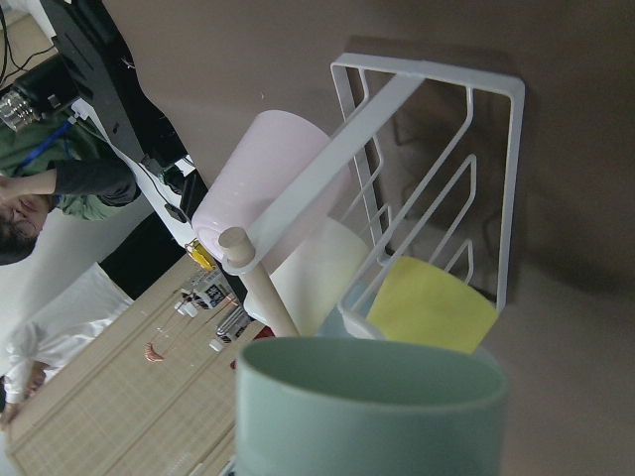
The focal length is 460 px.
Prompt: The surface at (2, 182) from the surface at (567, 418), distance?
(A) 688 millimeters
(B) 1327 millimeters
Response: B

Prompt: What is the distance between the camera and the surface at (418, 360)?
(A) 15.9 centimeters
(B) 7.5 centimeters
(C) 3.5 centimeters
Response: A

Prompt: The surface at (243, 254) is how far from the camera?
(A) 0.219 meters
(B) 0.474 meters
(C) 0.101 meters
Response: A

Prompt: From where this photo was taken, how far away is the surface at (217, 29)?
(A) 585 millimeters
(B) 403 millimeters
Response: B

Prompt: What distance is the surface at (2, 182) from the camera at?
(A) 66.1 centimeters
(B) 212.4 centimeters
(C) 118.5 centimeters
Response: C

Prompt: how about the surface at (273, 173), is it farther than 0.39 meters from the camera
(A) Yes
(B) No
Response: B

